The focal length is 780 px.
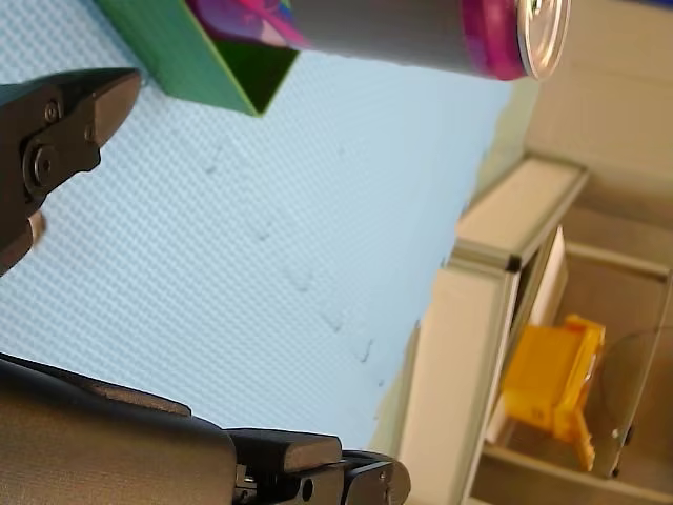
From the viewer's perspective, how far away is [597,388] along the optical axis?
2.033 m

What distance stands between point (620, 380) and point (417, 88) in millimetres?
1792

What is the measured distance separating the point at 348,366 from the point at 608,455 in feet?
5.614

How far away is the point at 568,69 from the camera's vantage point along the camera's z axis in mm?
2393

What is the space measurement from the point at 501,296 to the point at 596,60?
111.4 centimetres

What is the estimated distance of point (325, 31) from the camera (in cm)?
24.3

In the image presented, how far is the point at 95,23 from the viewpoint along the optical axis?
28.1 centimetres

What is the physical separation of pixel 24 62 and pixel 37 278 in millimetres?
90

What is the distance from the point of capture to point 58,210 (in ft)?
0.960

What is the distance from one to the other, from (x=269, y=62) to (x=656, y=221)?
92.53 inches

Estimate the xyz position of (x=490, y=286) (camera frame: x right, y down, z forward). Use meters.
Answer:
(0.425, 0.156, 1.715)

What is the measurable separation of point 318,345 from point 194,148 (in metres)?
0.211

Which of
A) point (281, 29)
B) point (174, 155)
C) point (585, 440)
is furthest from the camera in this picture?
point (585, 440)

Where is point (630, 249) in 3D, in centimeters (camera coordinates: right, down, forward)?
(104.9, 9.8, 223.8)

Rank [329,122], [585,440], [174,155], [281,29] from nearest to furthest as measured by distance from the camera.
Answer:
1. [281,29]
2. [174,155]
3. [329,122]
4. [585,440]

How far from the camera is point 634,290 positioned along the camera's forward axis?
2.106 meters

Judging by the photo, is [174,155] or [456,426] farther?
[456,426]

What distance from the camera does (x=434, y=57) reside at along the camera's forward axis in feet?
0.755

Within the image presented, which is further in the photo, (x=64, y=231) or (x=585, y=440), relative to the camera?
(x=585, y=440)

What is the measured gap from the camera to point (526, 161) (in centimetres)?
239.4

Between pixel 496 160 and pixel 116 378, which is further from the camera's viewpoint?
pixel 496 160

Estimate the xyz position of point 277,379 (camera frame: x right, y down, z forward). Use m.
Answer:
(-0.020, 0.104, 0.481)

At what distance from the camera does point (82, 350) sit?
0.323 m
